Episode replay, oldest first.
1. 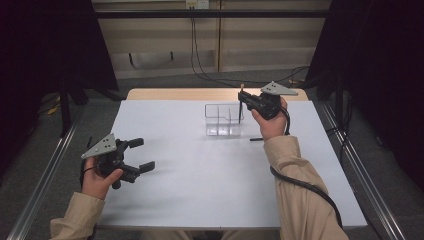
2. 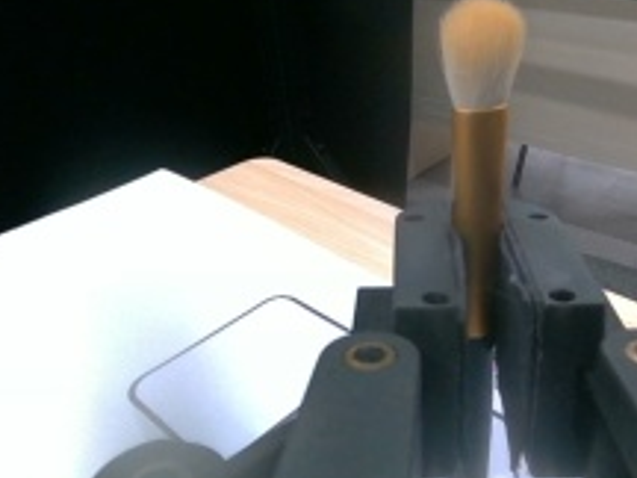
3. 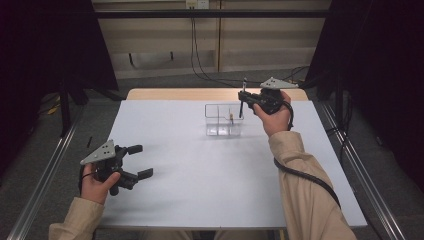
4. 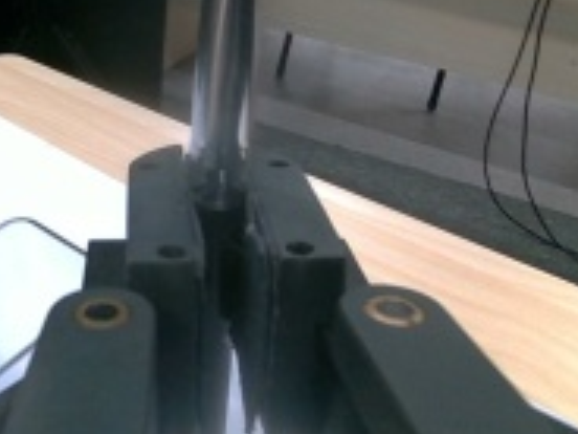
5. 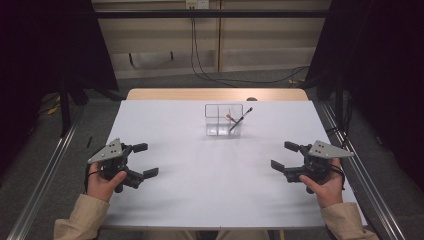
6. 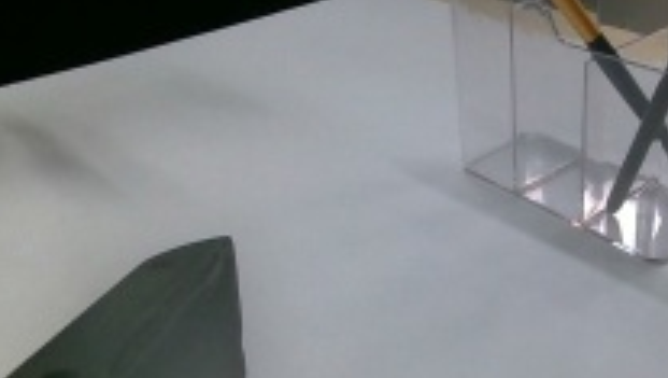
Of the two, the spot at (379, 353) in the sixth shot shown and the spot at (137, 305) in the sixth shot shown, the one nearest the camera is the spot at (137, 305) in the sixth shot shown.
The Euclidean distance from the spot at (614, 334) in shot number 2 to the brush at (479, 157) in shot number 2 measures 3 centimeters.
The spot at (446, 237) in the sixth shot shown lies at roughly 32 centimeters from the camera.
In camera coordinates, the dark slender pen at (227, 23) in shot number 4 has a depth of 8 centimeters.
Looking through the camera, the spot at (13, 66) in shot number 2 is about 120 centimeters away.
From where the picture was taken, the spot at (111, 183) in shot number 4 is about 40 centimeters away.
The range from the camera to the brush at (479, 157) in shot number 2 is 9 centimeters.
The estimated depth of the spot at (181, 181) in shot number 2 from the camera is 56 centimeters.
